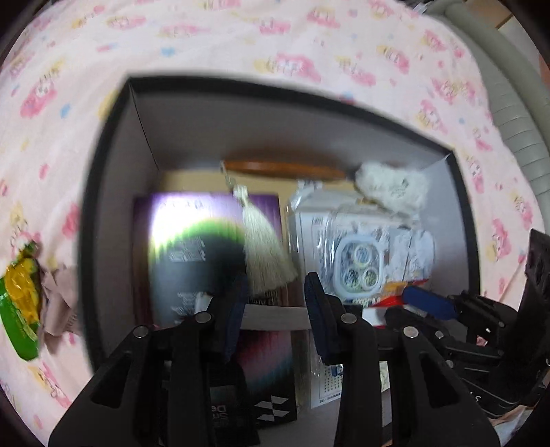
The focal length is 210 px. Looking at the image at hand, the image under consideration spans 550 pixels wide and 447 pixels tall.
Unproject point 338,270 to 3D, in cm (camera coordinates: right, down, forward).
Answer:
(4.8, 3.4, 14.9)

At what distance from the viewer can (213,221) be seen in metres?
0.14

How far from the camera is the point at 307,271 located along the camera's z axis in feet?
0.49

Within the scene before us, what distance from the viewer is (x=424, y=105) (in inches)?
12.59

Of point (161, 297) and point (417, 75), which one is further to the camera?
point (417, 75)

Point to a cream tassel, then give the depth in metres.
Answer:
(265, 254), 0.137 metres

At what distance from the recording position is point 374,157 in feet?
0.59

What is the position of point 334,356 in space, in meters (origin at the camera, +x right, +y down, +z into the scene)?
(0.024, 0.051, 0.068)

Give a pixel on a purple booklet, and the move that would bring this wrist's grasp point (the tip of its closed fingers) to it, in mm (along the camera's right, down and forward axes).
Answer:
(193, 241), offset (-51, -24, -1)

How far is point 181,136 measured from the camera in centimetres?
13.3

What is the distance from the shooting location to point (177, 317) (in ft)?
0.38

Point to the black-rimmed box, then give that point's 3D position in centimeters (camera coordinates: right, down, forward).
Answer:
(113, 144), at (-8.0, -4.0, 7.8)

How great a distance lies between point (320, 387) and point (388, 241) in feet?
0.46

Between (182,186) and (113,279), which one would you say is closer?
(113,279)

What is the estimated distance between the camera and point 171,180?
153 mm

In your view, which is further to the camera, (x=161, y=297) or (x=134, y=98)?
(x=161, y=297)

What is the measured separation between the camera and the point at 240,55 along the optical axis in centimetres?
21.6

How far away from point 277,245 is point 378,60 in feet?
1.63

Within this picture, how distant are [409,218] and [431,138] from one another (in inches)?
3.43

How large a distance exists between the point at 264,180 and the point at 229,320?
12.0 centimetres

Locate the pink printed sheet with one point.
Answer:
(241,41)

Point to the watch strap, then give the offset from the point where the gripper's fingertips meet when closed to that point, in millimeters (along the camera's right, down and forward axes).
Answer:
(272, 318), offset (0, 24, -8)
